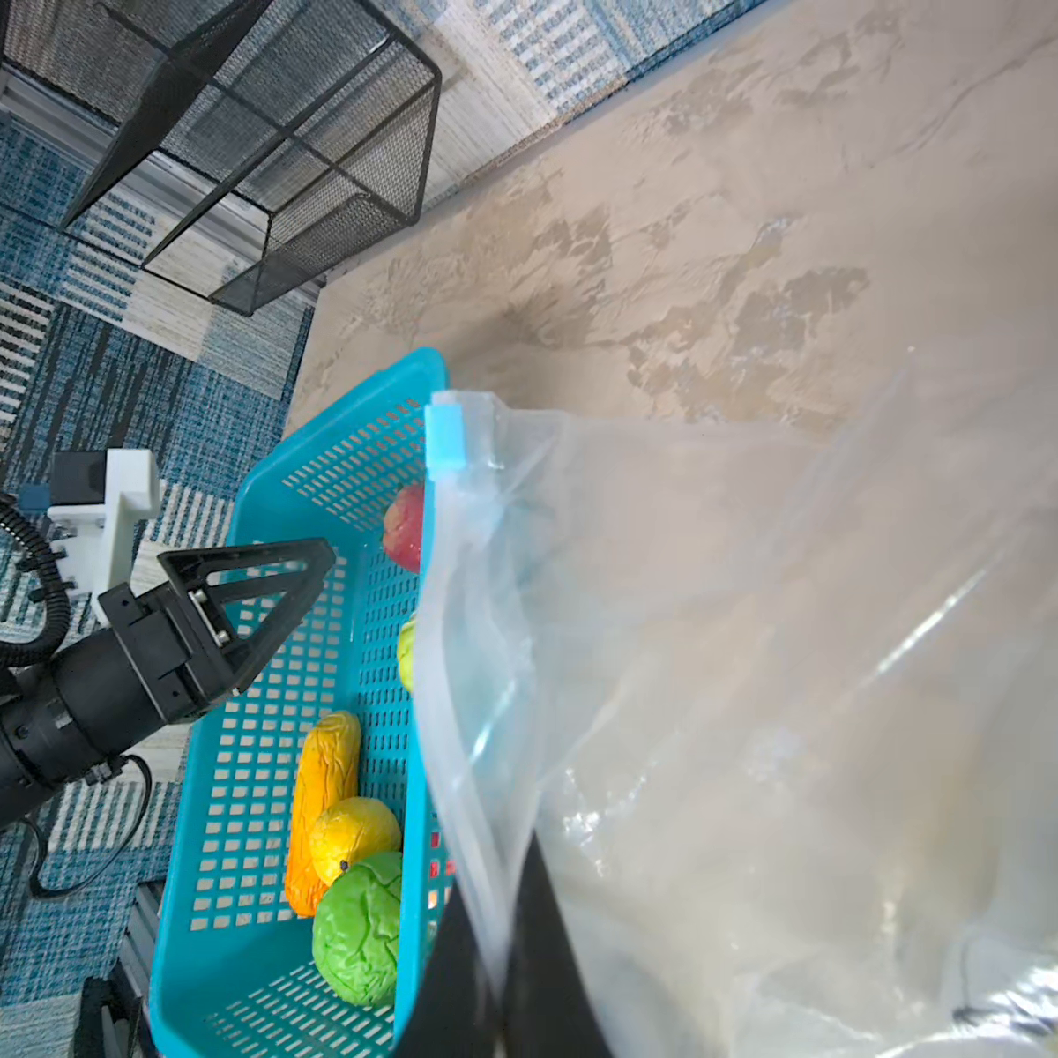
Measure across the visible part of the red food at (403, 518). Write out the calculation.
Real size ≈ 5.0 cm
Endpoints: (401, 566), (405, 486)
Size in pixels = √((405 - 401)² + (566 - 486)²) = 80 px
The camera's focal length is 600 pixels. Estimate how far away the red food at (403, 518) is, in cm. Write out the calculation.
Distance = focal length × real size / size in pixels = 600 × 5.0 / 80 = 37.5 cm
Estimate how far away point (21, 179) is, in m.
0.619
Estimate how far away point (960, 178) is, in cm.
25.6
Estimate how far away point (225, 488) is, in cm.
75.6
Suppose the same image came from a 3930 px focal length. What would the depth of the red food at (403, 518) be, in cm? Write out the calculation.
Distance = focal length × real size / size in pixels = 3930 × 5.0 / 80 = 245.6 cm
